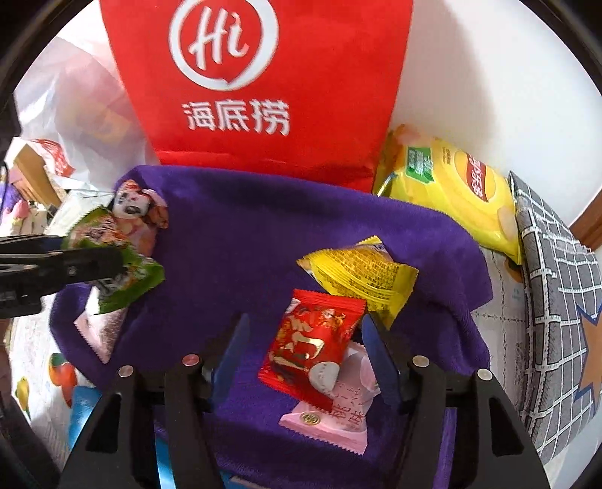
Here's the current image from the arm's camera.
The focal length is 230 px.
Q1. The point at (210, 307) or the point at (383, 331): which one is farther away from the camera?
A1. It's the point at (210, 307).

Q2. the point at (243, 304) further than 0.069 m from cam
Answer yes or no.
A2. yes

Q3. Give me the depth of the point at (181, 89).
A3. Approximately 0.124 m.

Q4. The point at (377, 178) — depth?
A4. The point at (377, 178) sits about 0.181 m away.

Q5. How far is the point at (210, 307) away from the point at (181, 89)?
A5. Around 0.171 m, point to point.

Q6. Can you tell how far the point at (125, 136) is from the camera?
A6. The depth is 0.178 m.

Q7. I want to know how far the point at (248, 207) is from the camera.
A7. The camera is 0.199 m from the point at (248, 207).

